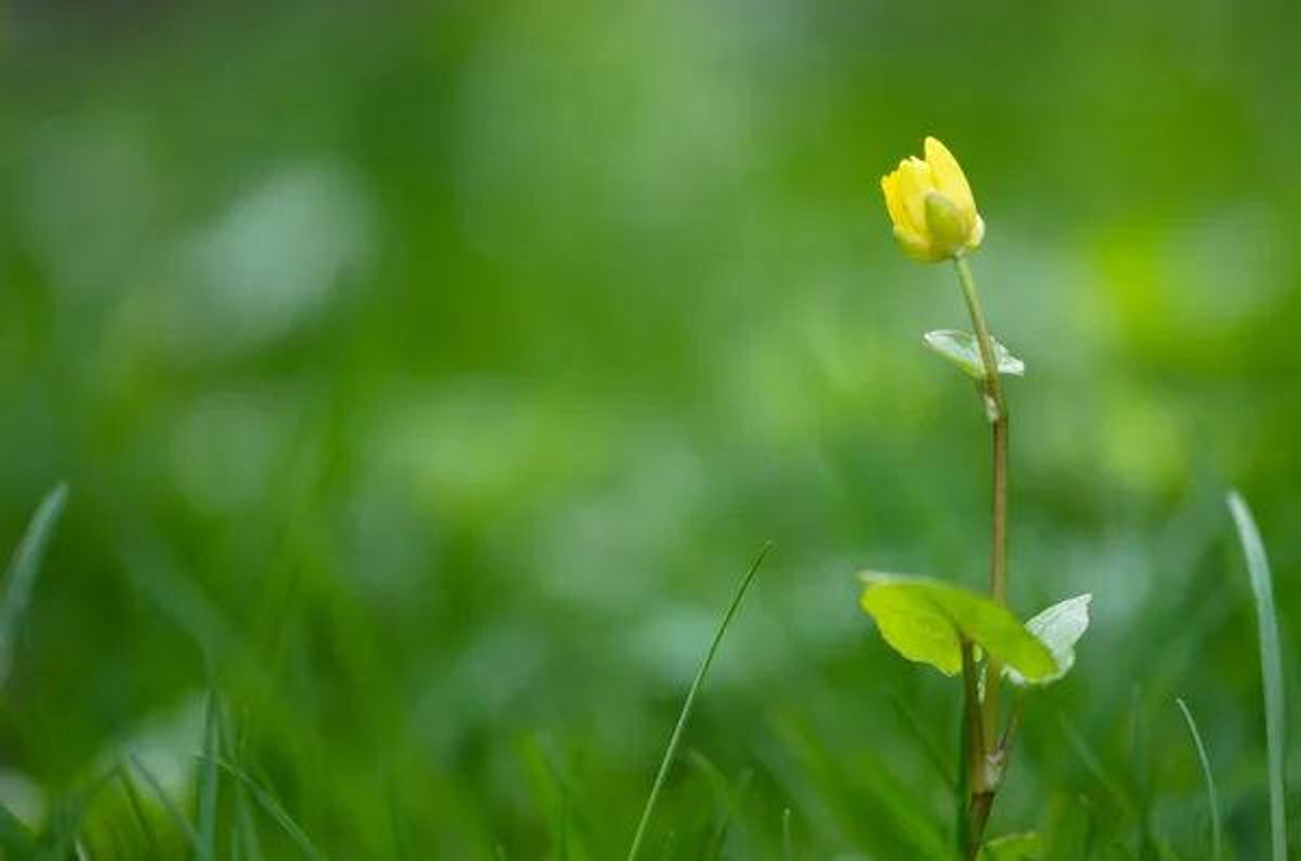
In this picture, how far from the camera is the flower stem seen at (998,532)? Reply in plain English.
The camera is separated from the flower stem seen at (998,532) by 270 millimeters.
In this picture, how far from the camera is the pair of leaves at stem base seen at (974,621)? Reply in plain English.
The camera is separated from the pair of leaves at stem base seen at (974,621) by 263 millimeters.
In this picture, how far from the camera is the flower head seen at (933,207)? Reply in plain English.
The camera is separated from the flower head seen at (933,207) by 274 millimeters.
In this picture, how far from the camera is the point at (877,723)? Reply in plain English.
The camera is separated from the point at (877,723) by 395 millimeters.
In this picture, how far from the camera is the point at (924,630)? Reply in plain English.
The camera is separated from the point at (924,630) by 272 millimeters.
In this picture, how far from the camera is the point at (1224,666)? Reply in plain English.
The camera is separated from the point at (1224,666) by 389 millimeters.
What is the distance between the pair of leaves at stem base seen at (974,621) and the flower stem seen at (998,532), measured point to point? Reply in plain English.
A string stretched from the pair of leaves at stem base seen at (974,621) to the flower stem seen at (998,532) would measure 13 millimeters.
